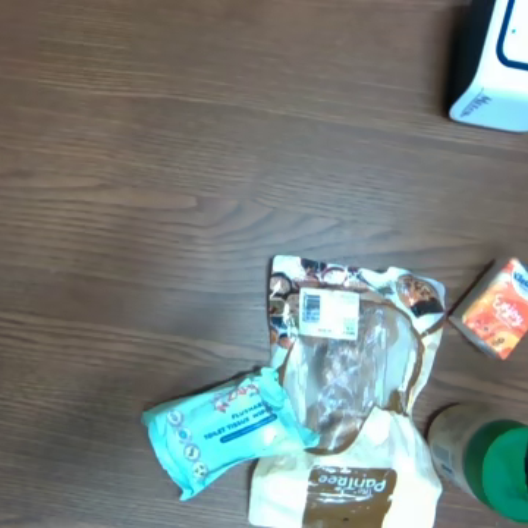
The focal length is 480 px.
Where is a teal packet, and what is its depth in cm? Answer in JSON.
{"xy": [217, 426], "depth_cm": 37.4}
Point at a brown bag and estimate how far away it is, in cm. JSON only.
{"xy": [342, 484], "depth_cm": 37.9}
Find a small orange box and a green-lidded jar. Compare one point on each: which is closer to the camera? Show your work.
Small orange box: pixel (503, 307), depth ≈ 40.1 cm
Green-lidded jar: pixel (492, 462), depth ≈ 33.2 cm
Compare the depths: 33.2 < 40.1
Answer: green-lidded jar
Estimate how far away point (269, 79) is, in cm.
44.0
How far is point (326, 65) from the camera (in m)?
0.445
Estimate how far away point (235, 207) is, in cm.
42.5
